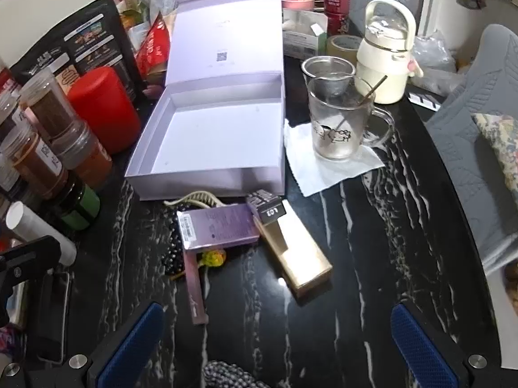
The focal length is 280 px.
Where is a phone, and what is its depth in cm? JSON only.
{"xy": [53, 317], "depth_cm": 29.3}
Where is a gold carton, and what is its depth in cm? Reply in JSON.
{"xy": [294, 252], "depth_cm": 28.8}
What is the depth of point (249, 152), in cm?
40.9
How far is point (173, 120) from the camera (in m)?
0.466
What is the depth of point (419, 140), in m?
0.406
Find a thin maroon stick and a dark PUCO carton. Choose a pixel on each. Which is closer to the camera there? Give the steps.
Thin maroon stick: pixel (196, 288), depth ~ 29.7 cm
Dark PUCO carton: pixel (267, 203), depth ~ 25.2 cm
Compare the depths: 25.2 < 29.7
Answer: dark PUCO carton
